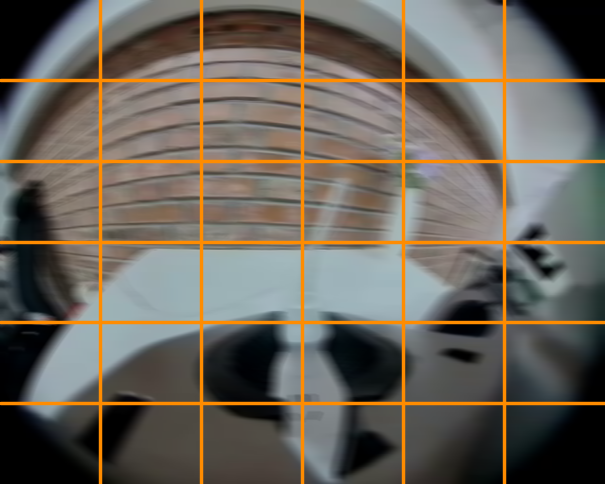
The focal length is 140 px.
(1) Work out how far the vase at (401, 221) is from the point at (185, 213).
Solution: Approx. 22 inches.
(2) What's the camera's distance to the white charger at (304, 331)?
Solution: Approx. 3 inches.
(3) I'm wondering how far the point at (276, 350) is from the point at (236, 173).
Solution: Approx. 13 inches.
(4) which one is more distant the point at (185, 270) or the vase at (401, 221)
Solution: The vase at (401, 221).
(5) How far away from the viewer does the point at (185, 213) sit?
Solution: Approx. 12 inches.
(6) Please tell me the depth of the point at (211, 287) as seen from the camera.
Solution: Approx. 9 inches.
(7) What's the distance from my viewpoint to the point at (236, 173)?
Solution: Approx. 12 inches.
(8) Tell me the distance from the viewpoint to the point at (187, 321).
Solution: Approx. 6 inches.
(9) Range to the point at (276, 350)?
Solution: Approx. 3 inches.
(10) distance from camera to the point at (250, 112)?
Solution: Approx. 10 inches.
